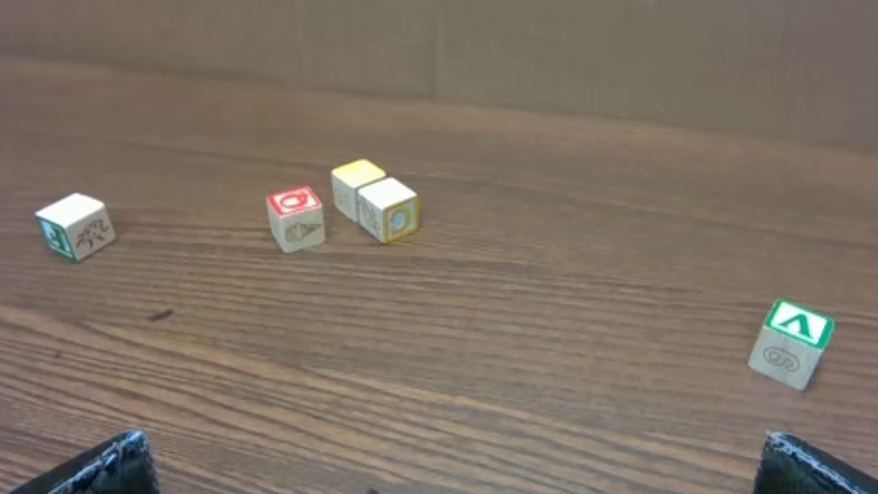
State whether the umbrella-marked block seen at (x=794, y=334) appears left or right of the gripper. Right
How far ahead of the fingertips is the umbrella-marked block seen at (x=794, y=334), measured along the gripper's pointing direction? Roughly 18.9 cm
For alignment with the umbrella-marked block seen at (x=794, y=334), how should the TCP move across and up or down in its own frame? Right: 16.9 cm and down: 10.0 cm
